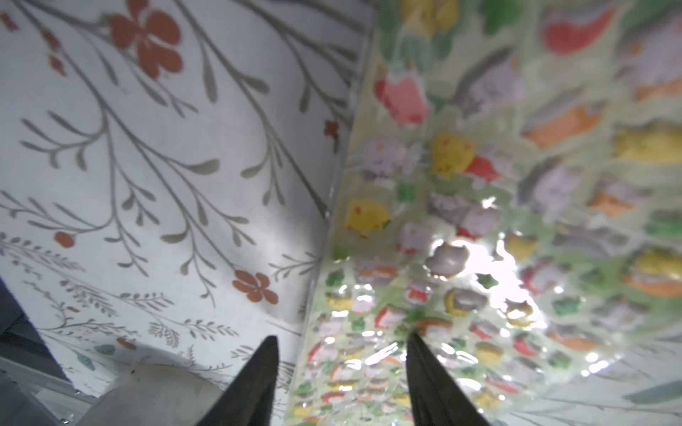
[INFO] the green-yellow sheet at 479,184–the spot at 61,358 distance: 28.1 cm
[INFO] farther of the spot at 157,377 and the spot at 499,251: The spot at 157,377
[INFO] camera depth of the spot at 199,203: 7.4 cm
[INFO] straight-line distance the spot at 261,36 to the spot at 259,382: 8.7 cm
